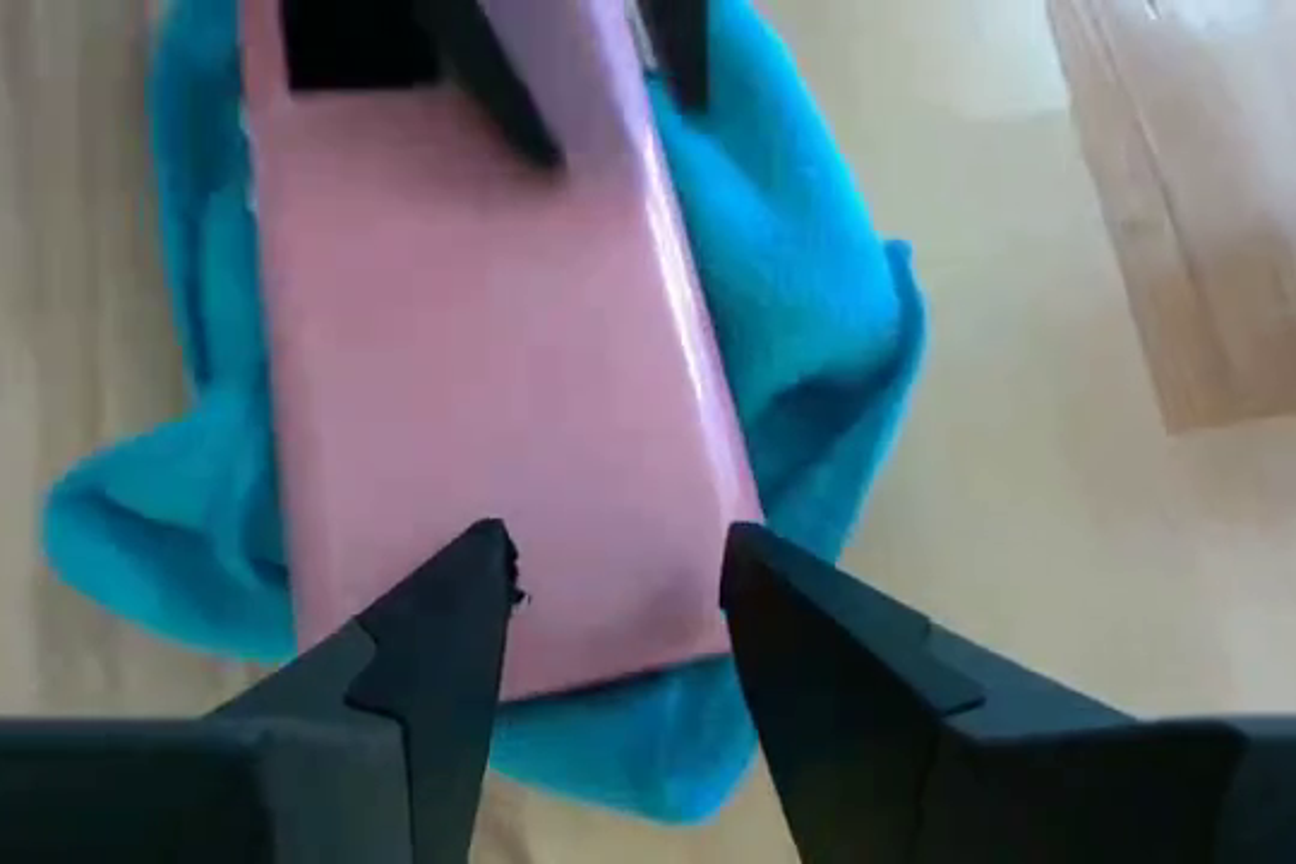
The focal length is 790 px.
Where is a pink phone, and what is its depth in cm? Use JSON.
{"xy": [500, 385], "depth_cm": 12.4}
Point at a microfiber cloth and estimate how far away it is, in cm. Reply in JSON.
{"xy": [164, 531], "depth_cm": 13.7}
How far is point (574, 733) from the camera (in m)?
0.118
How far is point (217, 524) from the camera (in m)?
0.134
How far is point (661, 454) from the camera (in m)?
0.123
